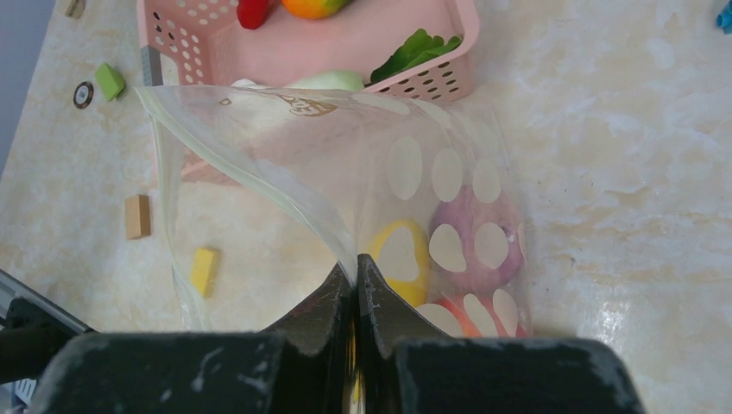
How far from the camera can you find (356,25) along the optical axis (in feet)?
1.208

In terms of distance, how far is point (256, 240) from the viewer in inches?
15.13

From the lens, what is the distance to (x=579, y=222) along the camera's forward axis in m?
0.277

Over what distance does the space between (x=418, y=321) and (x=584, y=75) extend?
0.290 m

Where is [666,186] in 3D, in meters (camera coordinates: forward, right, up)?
(0.260, 0.212, 0.016)

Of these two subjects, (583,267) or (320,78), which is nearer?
(583,267)

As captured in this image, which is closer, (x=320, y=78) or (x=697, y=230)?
(x=697, y=230)

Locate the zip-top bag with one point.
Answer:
(414, 172)

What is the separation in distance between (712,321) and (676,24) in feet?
0.690

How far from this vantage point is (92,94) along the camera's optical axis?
0.520 metres

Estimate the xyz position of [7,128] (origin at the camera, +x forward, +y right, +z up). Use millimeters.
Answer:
(600, -584, 133)

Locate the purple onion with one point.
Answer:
(470, 216)

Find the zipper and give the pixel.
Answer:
(246, 177)

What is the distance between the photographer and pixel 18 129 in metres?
0.584

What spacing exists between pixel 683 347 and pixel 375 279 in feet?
0.840

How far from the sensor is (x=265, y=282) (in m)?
0.375

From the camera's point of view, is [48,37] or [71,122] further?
[48,37]

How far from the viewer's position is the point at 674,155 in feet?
0.853

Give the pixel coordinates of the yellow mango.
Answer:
(414, 289)

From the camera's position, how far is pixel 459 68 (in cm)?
26.9

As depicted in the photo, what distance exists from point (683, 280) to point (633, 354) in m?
0.060
